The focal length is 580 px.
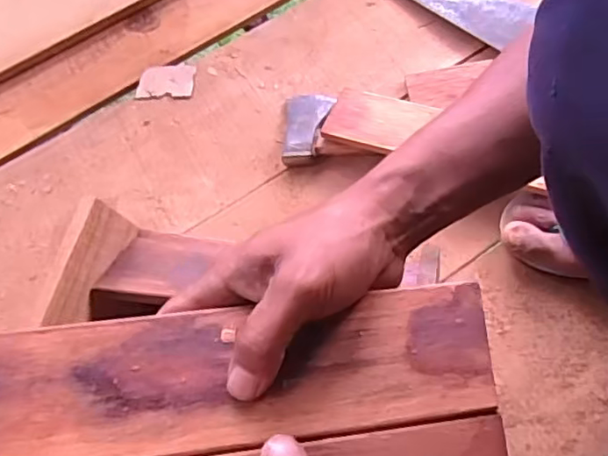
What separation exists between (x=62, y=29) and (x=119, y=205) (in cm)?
25.0

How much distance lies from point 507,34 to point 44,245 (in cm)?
54.2

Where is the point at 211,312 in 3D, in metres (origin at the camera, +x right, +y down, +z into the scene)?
(-0.044, 0.040, 0.322)

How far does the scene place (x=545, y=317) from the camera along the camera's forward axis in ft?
1.743

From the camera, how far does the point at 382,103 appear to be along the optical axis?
0.605 meters

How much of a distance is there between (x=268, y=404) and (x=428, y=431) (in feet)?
0.258

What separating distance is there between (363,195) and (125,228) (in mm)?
284

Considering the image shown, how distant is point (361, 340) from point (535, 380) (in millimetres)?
281

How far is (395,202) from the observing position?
0.320 metres

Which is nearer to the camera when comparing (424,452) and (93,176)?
(424,452)

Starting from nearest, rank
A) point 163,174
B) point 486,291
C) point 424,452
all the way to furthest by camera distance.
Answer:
1. point 424,452
2. point 486,291
3. point 163,174

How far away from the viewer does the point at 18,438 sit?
1.006 feet

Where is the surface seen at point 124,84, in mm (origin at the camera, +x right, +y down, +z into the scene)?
(-206, -174, 711)

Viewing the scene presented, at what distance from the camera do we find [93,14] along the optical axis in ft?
2.400

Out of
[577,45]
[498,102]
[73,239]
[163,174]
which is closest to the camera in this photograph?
[577,45]

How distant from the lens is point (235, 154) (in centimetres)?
64.9

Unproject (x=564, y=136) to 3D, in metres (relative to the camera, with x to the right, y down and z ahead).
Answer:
(0.092, -0.032, 0.190)

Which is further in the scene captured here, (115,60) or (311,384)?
(115,60)

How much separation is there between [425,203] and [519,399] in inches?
10.96

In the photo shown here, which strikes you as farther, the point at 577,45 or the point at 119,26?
the point at 119,26

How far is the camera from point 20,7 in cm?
74.5

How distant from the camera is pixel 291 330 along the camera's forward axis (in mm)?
293

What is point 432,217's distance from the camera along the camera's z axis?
33.2 centimetres
